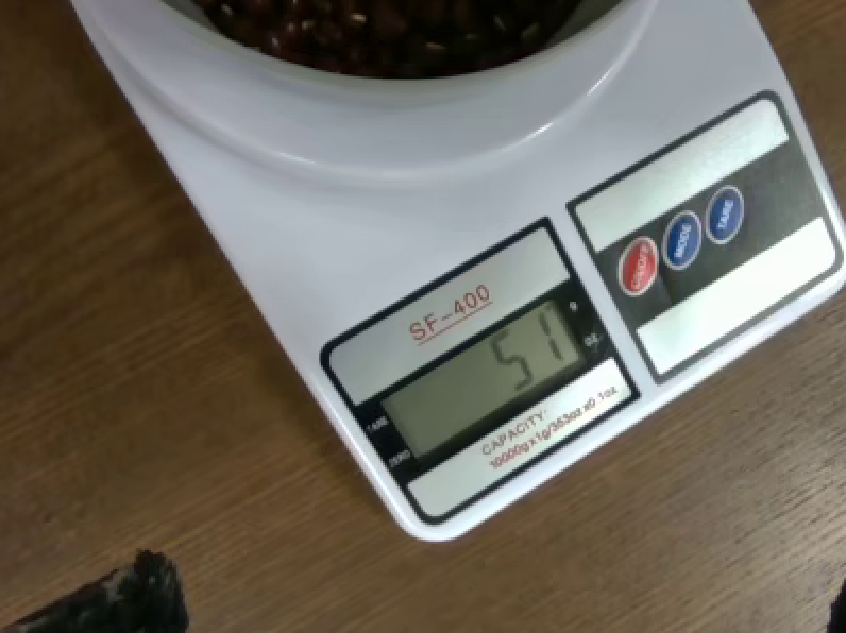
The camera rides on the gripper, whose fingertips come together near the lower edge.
### Give me the fingertip distance to the digital scale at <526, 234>. [cm] Number only.
10.5

### side-to-side offset of the display at <526, 353> from fingertips
[cm]
right: 0.2

### Along the gripper's pointing direction, how far is the fingertip plane from the display at <526, 353> (cm)? Number only.
9.3

